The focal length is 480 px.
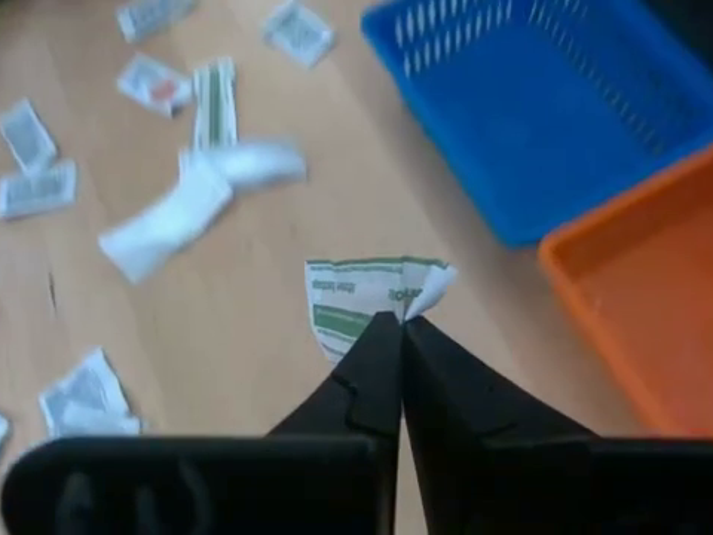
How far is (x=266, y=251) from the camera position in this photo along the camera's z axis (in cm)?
28.9

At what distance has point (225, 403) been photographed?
0.879 ft

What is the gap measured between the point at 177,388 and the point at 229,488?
0.266m

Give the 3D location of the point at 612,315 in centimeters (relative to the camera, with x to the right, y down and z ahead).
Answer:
(12.7, 2.4, 23.9)

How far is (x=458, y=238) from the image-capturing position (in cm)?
26.9

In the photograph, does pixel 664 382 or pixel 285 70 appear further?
pixel 285 70

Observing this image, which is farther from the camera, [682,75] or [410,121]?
[410,121]

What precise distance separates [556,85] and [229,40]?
0.724ft

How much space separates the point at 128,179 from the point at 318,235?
0.468 ft

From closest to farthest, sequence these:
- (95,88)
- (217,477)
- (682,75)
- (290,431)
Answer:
(217,477) < (290,431) < (682,75) < (95,88)

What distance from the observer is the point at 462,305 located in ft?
0.847

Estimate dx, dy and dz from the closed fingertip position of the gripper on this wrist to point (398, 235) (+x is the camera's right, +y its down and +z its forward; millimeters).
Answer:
(14, -37, 167)

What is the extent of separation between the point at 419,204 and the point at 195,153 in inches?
5.93

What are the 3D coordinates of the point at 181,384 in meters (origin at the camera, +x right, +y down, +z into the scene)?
(-0.100, 0.067, 0.276)

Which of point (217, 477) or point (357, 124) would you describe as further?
point (357, 124)

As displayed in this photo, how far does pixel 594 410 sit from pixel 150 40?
377 mm

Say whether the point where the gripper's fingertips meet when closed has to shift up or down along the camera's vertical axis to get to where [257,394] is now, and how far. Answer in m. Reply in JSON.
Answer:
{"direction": "down", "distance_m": 0.051}

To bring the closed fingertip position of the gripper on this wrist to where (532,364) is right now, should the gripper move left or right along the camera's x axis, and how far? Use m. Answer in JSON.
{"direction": "right", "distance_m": 0.079}

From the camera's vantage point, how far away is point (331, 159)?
0.298 metres

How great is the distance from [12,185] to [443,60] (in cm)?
31.2

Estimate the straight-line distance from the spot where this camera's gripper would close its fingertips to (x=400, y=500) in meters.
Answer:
0.160

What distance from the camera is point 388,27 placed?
0.259m

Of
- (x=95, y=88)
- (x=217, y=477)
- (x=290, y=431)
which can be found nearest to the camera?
(x=217, y=477)

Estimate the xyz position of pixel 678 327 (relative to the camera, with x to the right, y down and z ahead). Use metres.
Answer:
(0.155, 0.029, 0.232)

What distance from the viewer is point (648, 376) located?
0.228 m

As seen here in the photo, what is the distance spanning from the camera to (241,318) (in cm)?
28.0

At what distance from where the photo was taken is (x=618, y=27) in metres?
0.232
